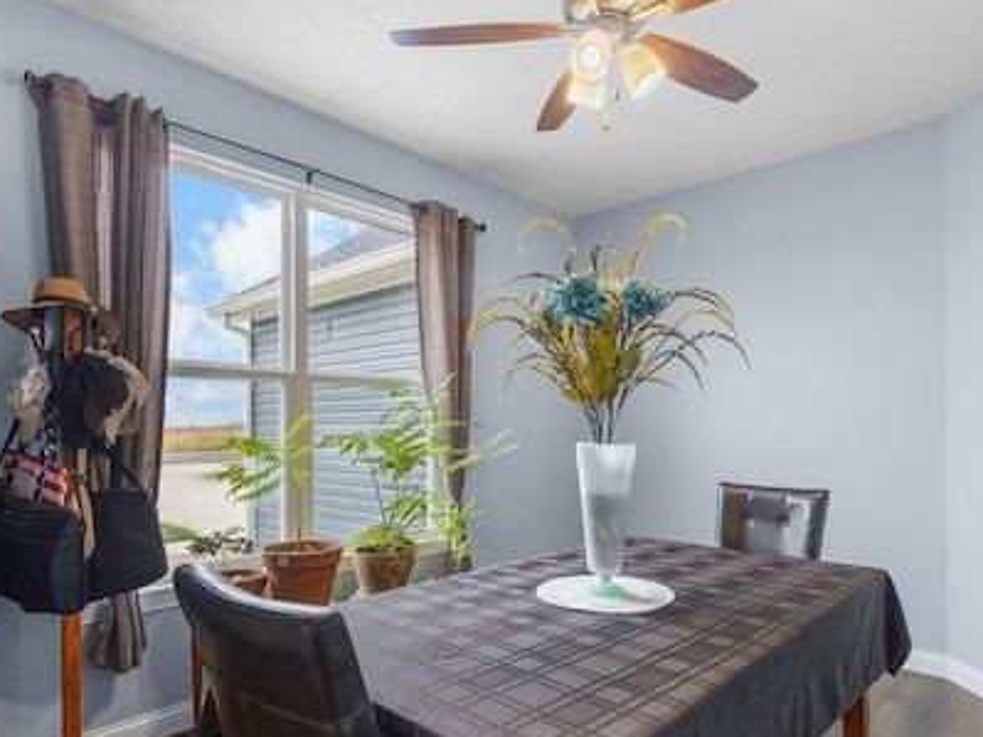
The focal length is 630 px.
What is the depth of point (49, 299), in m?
1.886
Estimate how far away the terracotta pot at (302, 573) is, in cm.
246.7
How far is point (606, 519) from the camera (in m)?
1.529
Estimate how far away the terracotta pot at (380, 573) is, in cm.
281.6
